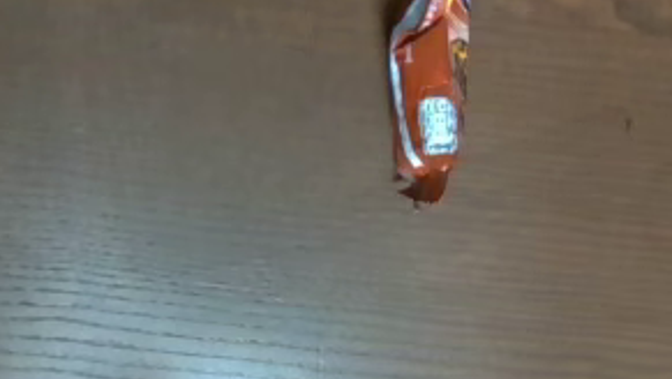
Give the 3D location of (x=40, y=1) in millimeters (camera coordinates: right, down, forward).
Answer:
(-106, -67, 269)

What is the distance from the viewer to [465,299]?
31.6 centimetres

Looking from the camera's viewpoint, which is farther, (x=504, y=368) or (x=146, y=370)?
(x=504, y=368)

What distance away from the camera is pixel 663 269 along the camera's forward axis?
1.080 feet

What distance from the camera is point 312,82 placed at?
0.953ft

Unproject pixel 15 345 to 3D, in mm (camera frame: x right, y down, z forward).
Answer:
(-126, 61, 287)

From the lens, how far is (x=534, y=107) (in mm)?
307

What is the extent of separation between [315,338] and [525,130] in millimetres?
120

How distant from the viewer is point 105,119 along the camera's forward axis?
27.9cm

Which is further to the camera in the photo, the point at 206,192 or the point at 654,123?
the point at 654,123

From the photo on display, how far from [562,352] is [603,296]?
0.098ft

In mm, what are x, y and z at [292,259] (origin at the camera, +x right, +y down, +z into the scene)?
(-18, 29, 300)

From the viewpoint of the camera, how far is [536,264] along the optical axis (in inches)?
12.54

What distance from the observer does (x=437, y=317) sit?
1.033 feet

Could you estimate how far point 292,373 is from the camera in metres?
0.308

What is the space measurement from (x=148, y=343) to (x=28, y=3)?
5.32 inches

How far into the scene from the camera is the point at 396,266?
0.308m

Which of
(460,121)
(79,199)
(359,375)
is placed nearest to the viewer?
(460,121)

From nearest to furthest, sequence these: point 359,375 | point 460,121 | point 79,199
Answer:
1. point 460,121
2. point 79,199
3. point 359,375

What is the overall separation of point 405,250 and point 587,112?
9.3 cm

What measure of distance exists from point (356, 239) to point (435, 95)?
73 millimetres

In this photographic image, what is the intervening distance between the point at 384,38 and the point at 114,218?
0.408 feet

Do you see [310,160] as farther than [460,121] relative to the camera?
Yes
